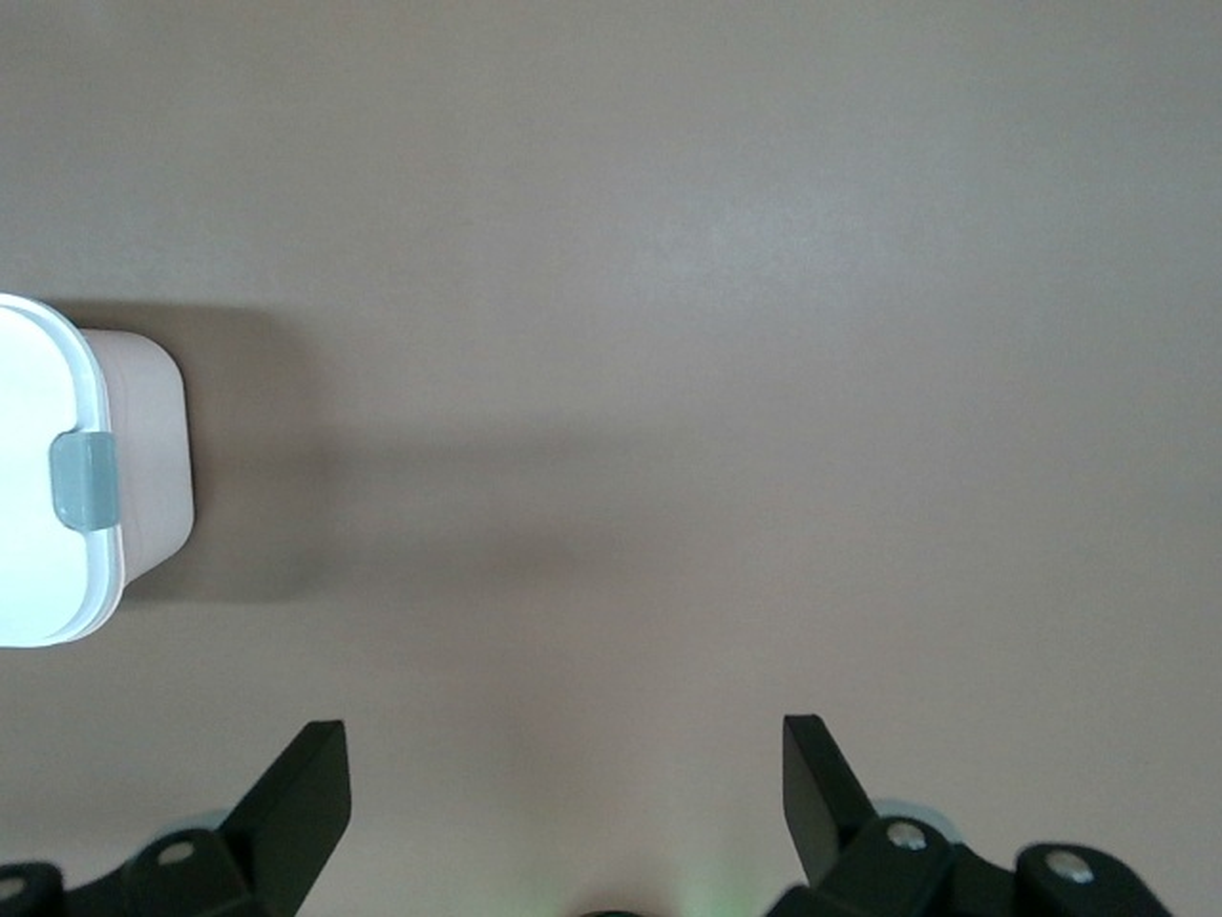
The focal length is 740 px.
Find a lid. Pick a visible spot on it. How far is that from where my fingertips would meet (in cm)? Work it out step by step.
Where the fingertips would meet: at (566, 730), depth ≈ 16.4 cm
Lid: at (62, 553), depth ≈ 49.1 cm
Ahead = object depth − fingertip depth = 49.1 − 16.4 = 32.7 cm
Right of the fingertips ≈ -36.0 cm
Down from the fingertips ≈ 0.2 cm
Total distance = √(ahead² + right² + down²) = √(32.7² + (-36.0)² + 0.2²) = 48.6 cm
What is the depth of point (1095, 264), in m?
0.579
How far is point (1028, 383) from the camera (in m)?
0.598
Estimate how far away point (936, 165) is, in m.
0.571
